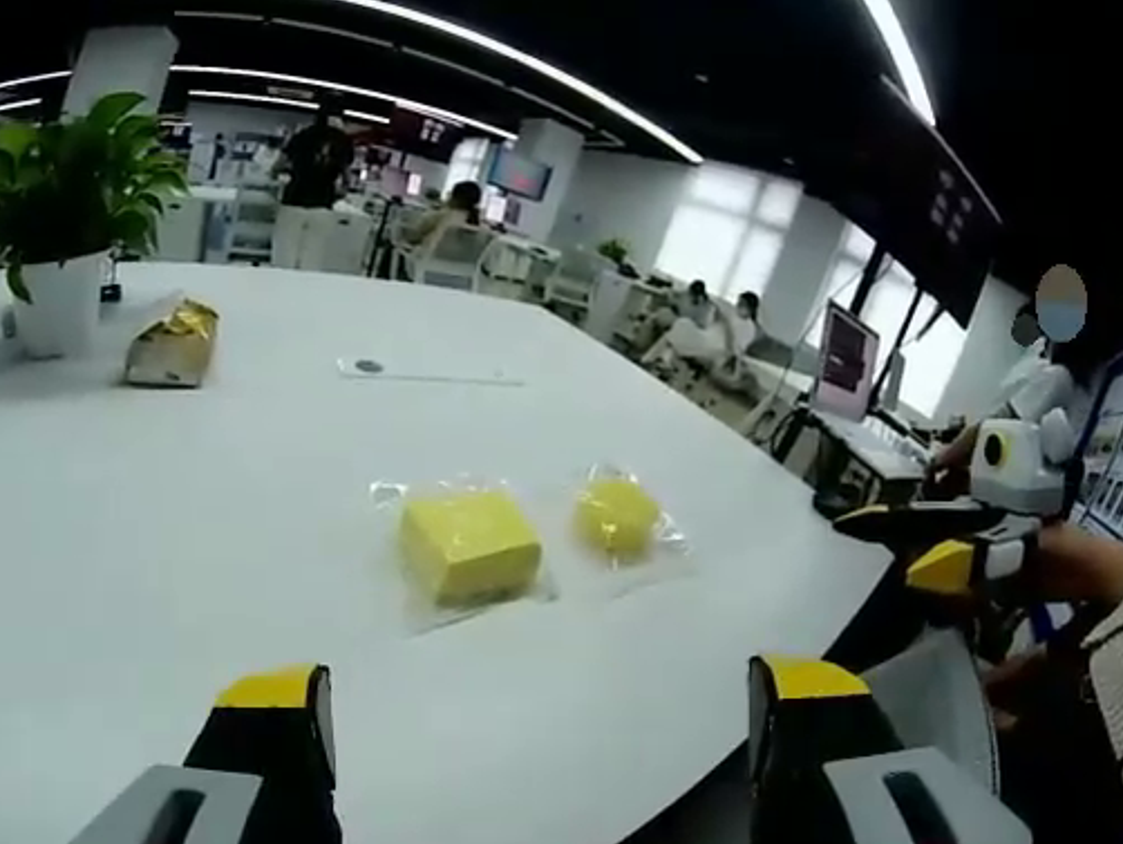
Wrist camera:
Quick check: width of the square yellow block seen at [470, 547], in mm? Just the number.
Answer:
101
